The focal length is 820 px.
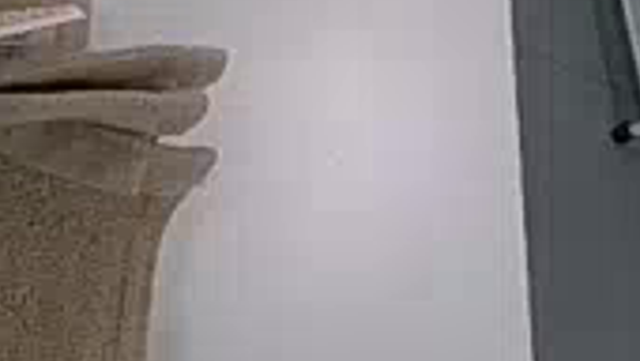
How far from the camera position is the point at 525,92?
5.924 feet

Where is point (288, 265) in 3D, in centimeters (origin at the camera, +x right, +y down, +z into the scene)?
(-1.4, 3.2, 32.8)

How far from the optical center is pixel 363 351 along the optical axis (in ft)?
1.09

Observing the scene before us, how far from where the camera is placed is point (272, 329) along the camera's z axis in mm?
315

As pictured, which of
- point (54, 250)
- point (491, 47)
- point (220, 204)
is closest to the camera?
point (54, 250)

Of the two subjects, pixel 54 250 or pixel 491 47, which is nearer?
pixel 54 250

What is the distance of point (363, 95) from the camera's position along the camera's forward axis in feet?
1.25

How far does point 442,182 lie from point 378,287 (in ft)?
0.22

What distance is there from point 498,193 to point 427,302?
76 mm

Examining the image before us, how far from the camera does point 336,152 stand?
1.187ft

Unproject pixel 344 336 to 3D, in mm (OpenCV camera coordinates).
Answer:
(8, 60, 330)

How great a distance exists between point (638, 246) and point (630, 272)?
7.4 centimetres

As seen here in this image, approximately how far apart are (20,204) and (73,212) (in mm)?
19

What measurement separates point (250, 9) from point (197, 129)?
0.07 metres

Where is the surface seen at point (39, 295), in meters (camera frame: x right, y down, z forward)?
(-0.093, 0.038, 0.267)

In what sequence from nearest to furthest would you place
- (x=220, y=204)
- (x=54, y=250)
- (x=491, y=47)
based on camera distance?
(x=54, y=250), (x=220, y=204), (x=491, y=47)

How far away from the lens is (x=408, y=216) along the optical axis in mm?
371

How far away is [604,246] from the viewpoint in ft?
5.76

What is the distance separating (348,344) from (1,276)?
0.14m

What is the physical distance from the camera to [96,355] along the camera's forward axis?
271 mm

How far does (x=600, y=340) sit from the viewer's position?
1641mm

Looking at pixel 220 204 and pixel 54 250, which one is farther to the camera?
pixel 220 204
